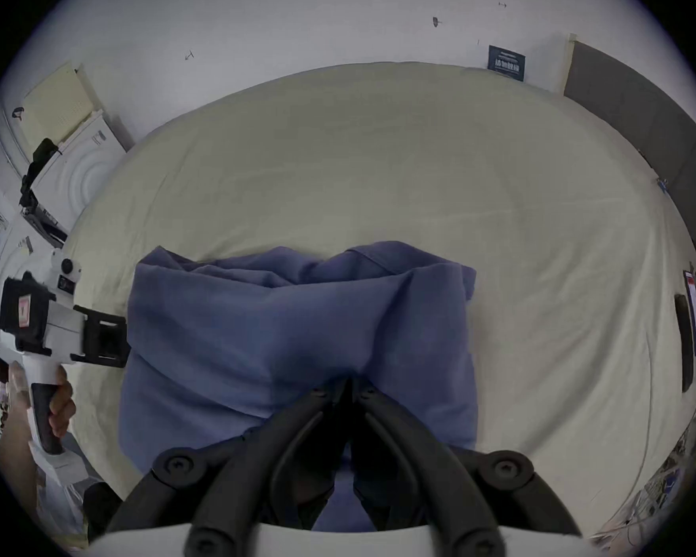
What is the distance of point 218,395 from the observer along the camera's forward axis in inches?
4.77

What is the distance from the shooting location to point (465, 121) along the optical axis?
234mm

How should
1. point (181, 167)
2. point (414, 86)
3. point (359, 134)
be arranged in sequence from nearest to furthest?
point (359, 134) → point (181, 167) → point (414, 86)

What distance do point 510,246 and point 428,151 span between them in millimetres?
131

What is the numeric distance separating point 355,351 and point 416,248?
0.252 ft

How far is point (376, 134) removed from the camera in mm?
229

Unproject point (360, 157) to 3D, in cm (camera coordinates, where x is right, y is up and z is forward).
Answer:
(1.2, 12.3, 20.8)

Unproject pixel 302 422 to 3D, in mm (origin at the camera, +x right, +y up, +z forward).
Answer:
(-15, -48, 64)

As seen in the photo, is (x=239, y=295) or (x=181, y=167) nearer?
(x=239, y=295)

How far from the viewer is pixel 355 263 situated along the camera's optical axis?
0.145 metres

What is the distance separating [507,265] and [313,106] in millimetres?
372

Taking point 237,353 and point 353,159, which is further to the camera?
point 353,159

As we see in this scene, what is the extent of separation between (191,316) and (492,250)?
0.224 m

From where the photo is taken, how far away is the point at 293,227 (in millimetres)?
174

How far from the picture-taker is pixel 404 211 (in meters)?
0.168

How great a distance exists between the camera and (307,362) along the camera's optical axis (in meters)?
0.119

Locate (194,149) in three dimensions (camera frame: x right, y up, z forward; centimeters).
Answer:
(-29.2, 24.4, 31.6)

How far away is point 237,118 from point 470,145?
17.38 inches

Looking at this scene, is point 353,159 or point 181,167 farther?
point 181,167

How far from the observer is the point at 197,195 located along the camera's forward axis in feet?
0.741

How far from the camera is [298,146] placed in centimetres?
23.7

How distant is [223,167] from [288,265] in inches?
8.22

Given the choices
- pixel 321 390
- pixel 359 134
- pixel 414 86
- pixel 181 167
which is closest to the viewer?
pixel 321 390
